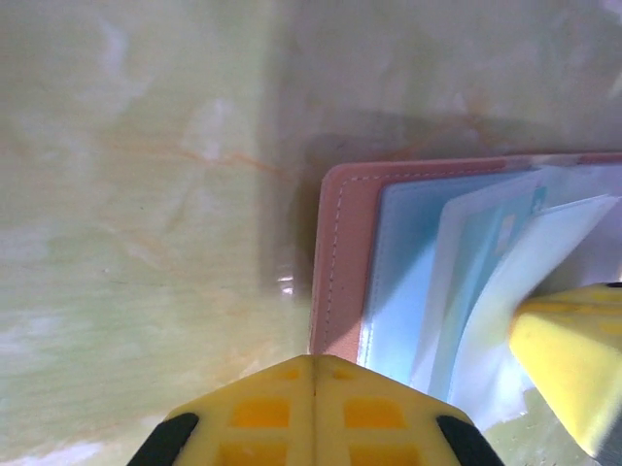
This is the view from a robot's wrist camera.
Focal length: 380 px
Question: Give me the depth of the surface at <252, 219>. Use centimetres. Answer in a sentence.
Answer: The camera is separated from the surface at <252, 219> by 8.3 centimetres.

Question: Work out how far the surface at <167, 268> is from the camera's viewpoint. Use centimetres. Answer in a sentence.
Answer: The surface at <167, 268> is at a depth of 7.8 centimetres.

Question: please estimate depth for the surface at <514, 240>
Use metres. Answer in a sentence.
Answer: The surface at <514, 240> has a depth from the camera of 0.125 metres.

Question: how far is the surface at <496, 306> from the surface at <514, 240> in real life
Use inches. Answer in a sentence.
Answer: The 3D distance between the surface at <514, 240> and the surface at <496, 306> comes to 1.0 inches.

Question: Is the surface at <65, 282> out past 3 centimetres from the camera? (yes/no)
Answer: yes

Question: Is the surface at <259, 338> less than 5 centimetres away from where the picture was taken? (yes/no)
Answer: no

